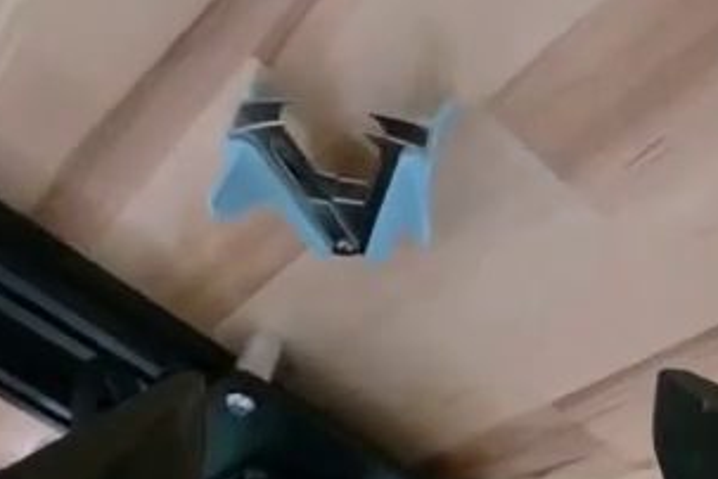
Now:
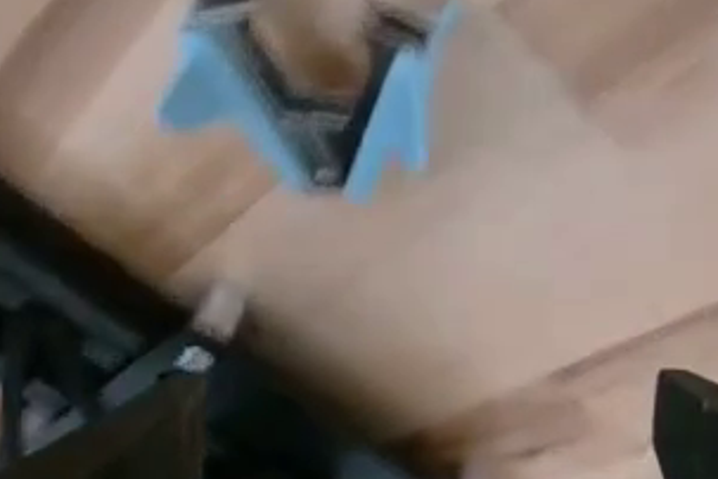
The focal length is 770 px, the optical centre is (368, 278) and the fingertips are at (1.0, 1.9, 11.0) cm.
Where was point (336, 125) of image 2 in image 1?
[353, 207]
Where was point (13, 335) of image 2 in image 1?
[82, 383]
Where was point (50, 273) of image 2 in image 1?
[115, 328]
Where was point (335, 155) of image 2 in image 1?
[354, 230]
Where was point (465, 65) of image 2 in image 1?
[461, 153]
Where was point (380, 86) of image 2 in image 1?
[389, 177]
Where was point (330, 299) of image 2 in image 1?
[356, 343]
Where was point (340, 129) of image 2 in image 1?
[356, 210]
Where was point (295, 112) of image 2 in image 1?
[318, 198]
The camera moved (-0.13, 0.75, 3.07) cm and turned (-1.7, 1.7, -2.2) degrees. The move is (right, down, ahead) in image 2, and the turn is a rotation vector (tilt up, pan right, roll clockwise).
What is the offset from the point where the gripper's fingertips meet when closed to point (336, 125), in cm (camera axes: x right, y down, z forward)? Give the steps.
Same point in image 1: (353, 207)
Lens distortion: small
Without the rotation = (353, 207) rotated by (1.7, -1.7, 2.2) degrees = (333, 183)
Parallax in y = 183 - 125 = 58 px
Pixels from centre = 183 - 278 = -95 px
Depth = (focal length · move down - pixels from centre · move ahead) / parallax = (770 · 0.75 - (-95) · 3.07) / 58 = (577.5 - (-291.65)) / 58 = 869.15 / 58 = 15.0 cm
Right of the camera = (x - centre x) · depth / focal length = (336 - 368) · 15.0 / 770 = -0.6 cm
Down from the camera = (y - centre y) · depth / focal length = (125 - 278) · 15.0 / 770 = -3.0 cm
From the fingertips = (right, down, depth) - fingertips = (-0.6, -3.0, 15.0) - (1.0, 1.9, 11.0) = (-1.6, -4.9, 4.0) cm
Is that point where the fingertips would close? no
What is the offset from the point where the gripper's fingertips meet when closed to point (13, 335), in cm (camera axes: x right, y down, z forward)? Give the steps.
Same point in image 1: (82, 383)
Lens distortion: small
Without the rotation = (82, 383) rotated by (1.7, -1.7, 2.2) degrees = (53, 349)
Parallax in x = 53 - 13 = 40 px
Pixels from centre = 53 - 368 = -315 px
Depth = (focal length · move right - pixels from centre · move ahead) / parallax = (770 · (-0.13) - (-315) · 3.07) / 40 = (-100.1 - (-967.05)) / 40 = 866.95 / 40 = 21.7 cm
Right of the camera = (x - centre x) · depth / focal length = (13 - 368) · 21.7 / 770 = -10.0 cm
Down from the camera = (y - centre y) · depth / focal length = (335 - 278) · 21.7 / 770 = 1.6 cm
From the fingertips = (right, down, depth) - fingertips = (-10.0, 1.6, 21.7) - (1.0, 1.9, 11.0) = (-11.0, -0.3, 10.7) cm
Is that point where the fingertips would close? no
